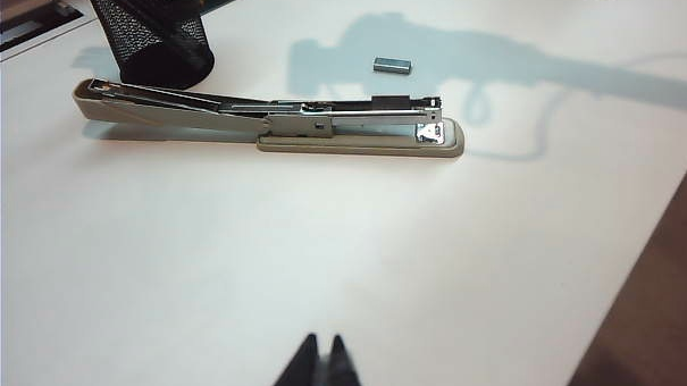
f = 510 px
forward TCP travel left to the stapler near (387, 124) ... 28.7 centimeters
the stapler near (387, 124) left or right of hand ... right
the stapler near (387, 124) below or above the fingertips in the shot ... above
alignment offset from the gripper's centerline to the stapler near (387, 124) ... right: 1.8 centimeters, then down: 9.4 centimeters
